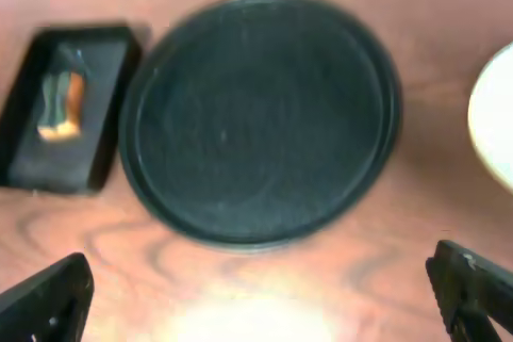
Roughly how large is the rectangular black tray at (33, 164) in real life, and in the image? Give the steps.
Physical size: about 25.5 cm
Edge pixels: (38, 189), (83, 28)
Size in pixels = sqrt((83 - 38)^2 + (189 - 28)^2) = 167 px
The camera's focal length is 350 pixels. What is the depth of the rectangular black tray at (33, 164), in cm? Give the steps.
Depth = focal length * physical size / size in pixels = 350 * 25.5 / 167 = 53.4 cm
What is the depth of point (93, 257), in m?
0.439
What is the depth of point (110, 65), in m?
0.537
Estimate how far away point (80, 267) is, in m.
0.092
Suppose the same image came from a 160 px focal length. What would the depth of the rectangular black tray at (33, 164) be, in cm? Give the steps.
Depth = focal length * physical size / size in pixels = 160 * 25.5 / 167 = 24.4 cm
